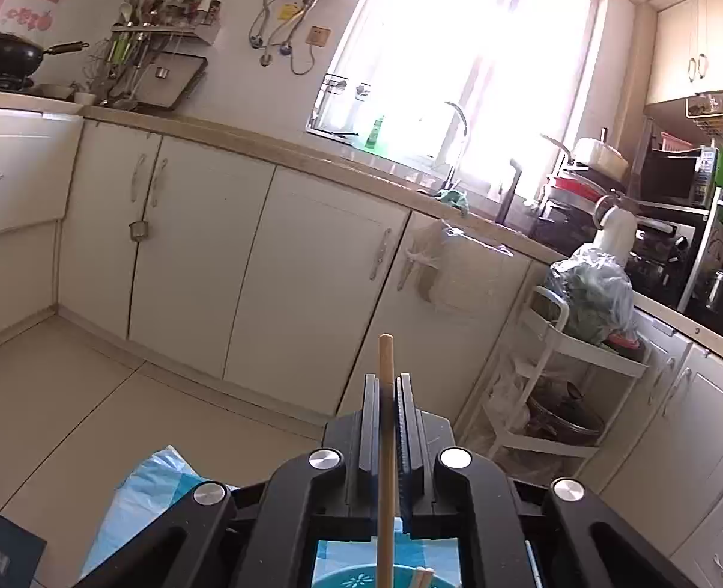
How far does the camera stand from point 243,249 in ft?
3.14

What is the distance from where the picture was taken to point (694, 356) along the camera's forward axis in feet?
2.02

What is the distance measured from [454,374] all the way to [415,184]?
758 mm

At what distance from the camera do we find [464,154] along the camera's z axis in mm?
1401

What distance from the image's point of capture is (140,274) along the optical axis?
0.98 meters

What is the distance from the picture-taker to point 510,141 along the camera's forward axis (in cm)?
140.7

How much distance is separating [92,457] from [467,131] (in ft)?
5.31

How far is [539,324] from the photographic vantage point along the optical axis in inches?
32.35

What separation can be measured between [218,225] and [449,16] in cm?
135.1

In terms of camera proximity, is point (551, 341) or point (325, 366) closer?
point (551, 341)

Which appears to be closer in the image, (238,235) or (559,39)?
(238,235)

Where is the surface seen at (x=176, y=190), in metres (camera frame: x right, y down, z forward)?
(-0.519, -0.284, 0.909)

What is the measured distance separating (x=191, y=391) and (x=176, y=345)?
15.6 cm

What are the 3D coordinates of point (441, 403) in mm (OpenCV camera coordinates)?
(239, 332, 1070)

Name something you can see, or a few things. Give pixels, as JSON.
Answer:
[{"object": "wooden chopstick", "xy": [385, 503]}]

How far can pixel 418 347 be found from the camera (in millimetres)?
1016

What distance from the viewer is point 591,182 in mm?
1081

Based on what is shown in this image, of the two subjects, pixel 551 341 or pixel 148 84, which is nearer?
pixel 551 341
